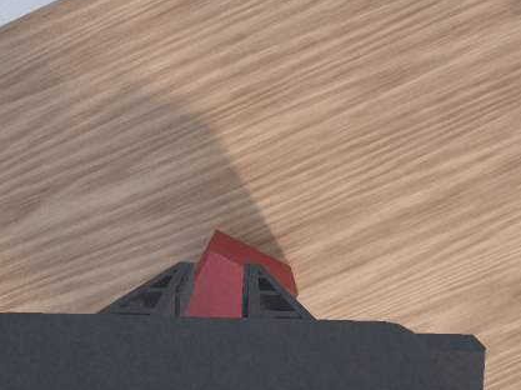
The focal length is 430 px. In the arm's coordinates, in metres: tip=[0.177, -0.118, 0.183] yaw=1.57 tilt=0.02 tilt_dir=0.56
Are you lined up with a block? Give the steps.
Block: at (228, 276)
Where the gripper would land: (232, 208)
Error right in the picture ~ 0.000 m
Error up in the picture ~ -0.025 m
Picture right, in the arm's axes = (cos(yaw), sin(yaw)) = (cos(1.57), sin(1.57)) = (0.001, 1.000)
Picture up, in the arm's axes = (-sin(yaw), cos(yaw)) = (-1.000, 0.001)
Move = error right * picture right + error up * picture up = 0.000 * (0.001, 1.000) + (-0.025) * (-1.000, 0.001) = (0.025, 0.000) m
New position = tip + move = (0.177, -0.118) + (0.025, 0.000) = (0.202, -0.118) m
Length of the move = sqrt(0.025**2 + 0.000**2) = 0.025 m
Lined up (within 0.02 m)? 0.025 >= 0.02, so no
